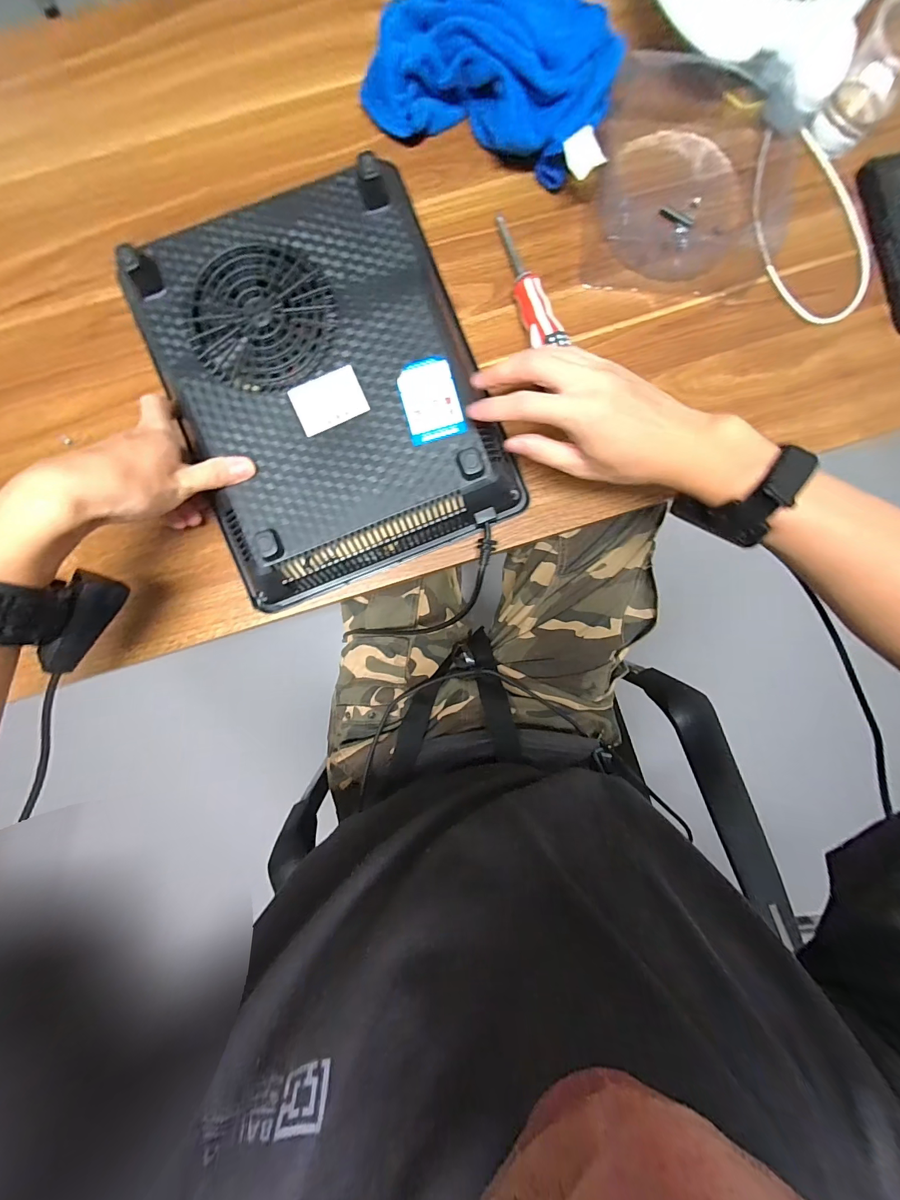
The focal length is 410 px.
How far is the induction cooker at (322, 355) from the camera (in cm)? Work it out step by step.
Edge pixels: (246, 204), (391, 566)
Real span ≈ 34.4 cm
Span in the image = √((391 − 246)² + (566 − 204)²) = 390 px
Distance = focal length × real span ÷ span in the image = 410 × 34.4 ÷ 390 = 36.2 cm
